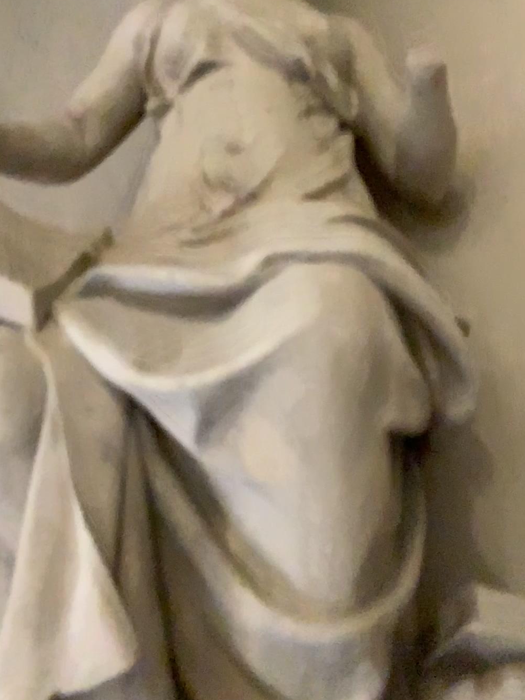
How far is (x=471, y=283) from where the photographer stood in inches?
102

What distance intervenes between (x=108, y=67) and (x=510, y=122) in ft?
4.25

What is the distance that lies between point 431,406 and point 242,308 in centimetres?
43

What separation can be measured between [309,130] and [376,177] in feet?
1.62

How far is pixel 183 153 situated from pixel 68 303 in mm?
753

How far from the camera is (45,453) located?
4.92ft

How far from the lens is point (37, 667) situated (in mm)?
1377

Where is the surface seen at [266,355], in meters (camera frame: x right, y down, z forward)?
(0.01, 0.01, 1.33)

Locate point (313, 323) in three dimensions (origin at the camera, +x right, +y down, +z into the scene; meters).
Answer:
(0.08, -0.04, 1.35)

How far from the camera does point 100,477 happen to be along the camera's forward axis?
4.84ft

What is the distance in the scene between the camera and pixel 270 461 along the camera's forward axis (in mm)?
1390

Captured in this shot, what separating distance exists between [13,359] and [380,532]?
74cm

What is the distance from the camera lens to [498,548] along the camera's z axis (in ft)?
7.68

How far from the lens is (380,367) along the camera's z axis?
1.44 m

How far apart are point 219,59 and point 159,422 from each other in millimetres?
1278

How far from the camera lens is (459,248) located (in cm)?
265

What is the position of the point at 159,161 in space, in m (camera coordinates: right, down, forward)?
(-0.29, -0.52, 2.30)

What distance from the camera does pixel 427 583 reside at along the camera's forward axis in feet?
7.17
